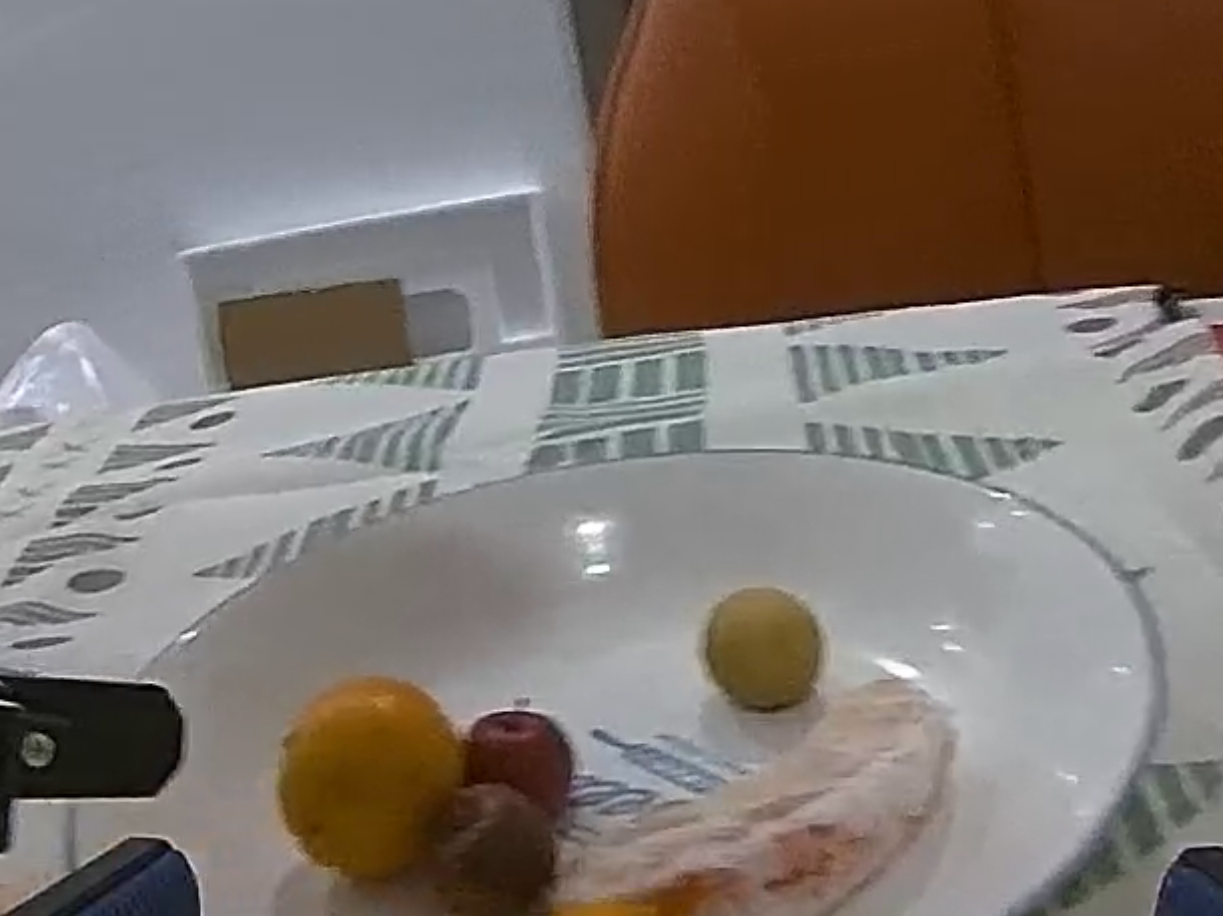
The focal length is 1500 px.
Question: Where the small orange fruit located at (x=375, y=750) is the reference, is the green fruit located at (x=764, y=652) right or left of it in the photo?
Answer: right

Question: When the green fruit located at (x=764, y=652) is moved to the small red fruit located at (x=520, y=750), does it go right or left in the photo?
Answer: left

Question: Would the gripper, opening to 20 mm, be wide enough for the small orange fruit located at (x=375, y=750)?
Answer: no

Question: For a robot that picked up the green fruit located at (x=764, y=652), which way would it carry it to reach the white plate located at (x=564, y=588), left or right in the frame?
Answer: left

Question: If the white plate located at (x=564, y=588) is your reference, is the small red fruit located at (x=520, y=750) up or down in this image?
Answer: down

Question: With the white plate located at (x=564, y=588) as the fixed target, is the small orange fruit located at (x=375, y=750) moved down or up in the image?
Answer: up

